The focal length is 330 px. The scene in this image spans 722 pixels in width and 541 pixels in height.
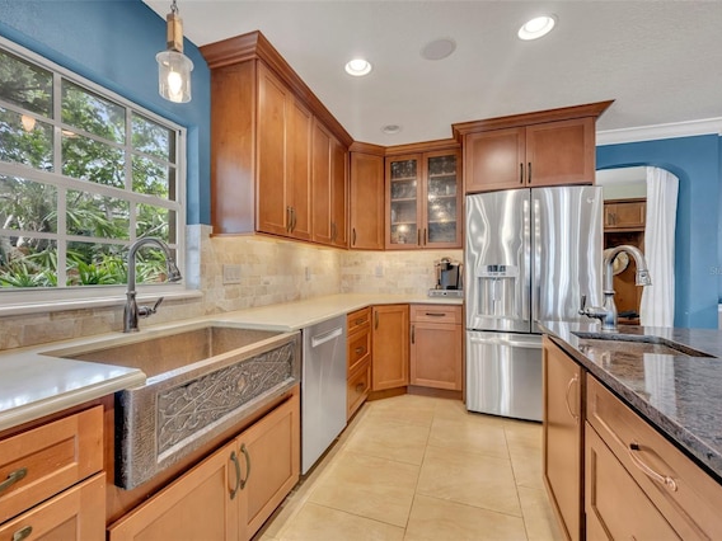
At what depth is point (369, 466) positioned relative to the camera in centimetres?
195

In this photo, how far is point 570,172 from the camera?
2.63 metres

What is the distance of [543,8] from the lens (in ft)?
5.23

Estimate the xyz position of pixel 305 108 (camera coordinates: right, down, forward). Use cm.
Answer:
(-41, -117, 240)

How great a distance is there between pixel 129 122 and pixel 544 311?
2893mm

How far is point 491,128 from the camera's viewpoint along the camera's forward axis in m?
2.81

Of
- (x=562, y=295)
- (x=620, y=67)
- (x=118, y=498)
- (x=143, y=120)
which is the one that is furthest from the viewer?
(x=562, y=295)

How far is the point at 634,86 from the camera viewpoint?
232cm

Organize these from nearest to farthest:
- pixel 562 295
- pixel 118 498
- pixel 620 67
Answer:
pixel 118 498 → pixel 620 67 → pixel 562 295

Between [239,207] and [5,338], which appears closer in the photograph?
[5,338]

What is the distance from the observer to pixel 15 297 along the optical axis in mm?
1153

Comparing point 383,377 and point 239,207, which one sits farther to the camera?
point 383,377

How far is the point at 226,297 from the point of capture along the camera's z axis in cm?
205

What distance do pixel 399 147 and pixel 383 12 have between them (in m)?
1.80

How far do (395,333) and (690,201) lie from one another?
2881mm

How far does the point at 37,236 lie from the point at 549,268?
9.76ft

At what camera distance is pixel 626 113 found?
9.01ft

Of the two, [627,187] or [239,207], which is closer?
[239,207]

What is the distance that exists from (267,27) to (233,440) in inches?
76.0

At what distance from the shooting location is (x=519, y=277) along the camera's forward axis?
2.61 meters

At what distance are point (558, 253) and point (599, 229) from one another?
306 mm

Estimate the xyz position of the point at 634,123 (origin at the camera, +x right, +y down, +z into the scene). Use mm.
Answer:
(2338, -1258, 2952)

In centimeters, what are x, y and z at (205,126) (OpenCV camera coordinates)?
(-92, -85, 192)
